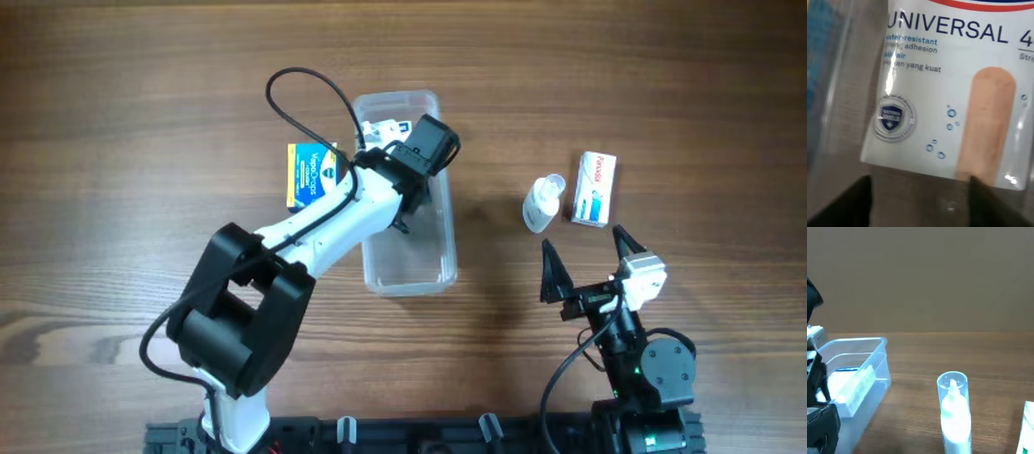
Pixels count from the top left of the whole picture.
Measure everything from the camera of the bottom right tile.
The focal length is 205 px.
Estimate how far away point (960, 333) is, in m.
0.614
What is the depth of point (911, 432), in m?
0.310
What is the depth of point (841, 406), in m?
0.269
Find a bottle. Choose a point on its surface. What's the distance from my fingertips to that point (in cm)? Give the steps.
Where the fingertips would meet: pixel (942, 414), depth: about 9.5 cm
Bottle: pixel (954, 410), depth: about 19.2 cm
Forward = object depth - fingertip depth = 19.2 - 9.5 = 9.7 cm
Right of the fingertips: about 1.1 cm
Down from the fingertips: about 3.2 cm
Total distance = sqrt(forward^2 + right^2 + down^2) = sqrt(9.7^2 + 1.1^2 + 3.2^2) = 10.3 cm
